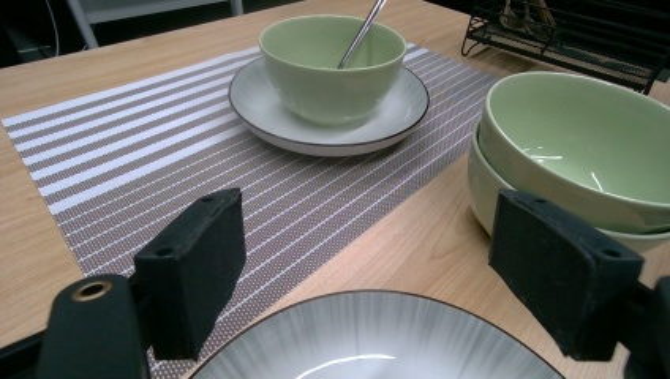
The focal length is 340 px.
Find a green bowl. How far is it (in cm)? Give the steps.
Pixel: (334, 97)
Edges: (263, 64), (396, 76)
Size in the image = √((396 - 263)² + (76 - 64)²) = 134 px
Actual size ≈ 12.8 cm
Depth = focal length × actual size / size in the image = 340 × 12.8 / 134 = 32.5 cm
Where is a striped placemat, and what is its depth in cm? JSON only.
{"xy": [143, 146], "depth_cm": 29.9}
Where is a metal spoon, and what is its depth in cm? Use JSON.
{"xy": [359, 37], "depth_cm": 38.5}
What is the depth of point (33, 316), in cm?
16.8
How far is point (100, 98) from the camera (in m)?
0.335
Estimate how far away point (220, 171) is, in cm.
30.6
